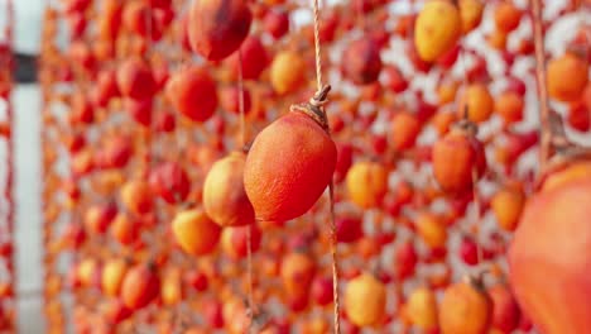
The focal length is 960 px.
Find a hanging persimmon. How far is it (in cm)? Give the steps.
Position in the image: (288, 167)
Opposite edges: (263, 219), (311, 117)
Size in pixels = √((311 - 263)² + (219 - 117)²) = 113 px
Real size ≈ 6.7 cm
Distance from the camera = focal length · real size / size in pixels = 960 · 6.7 / 113 = 56.9 cm
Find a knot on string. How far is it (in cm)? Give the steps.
Position in the image: (316, 108)
Opposite edges: (312, 118), (325, 85)
Size in pixels = √((325 - 312)² + (118 - 85)²) = 35 px
Real size ≈ 2.1 cm
Distance from the camera = focal length · real size / size in pixels = 960 · 2.1 / 35 = 57.6 cm
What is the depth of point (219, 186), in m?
0.757
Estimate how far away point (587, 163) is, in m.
0.480
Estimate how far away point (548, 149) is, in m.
0.495
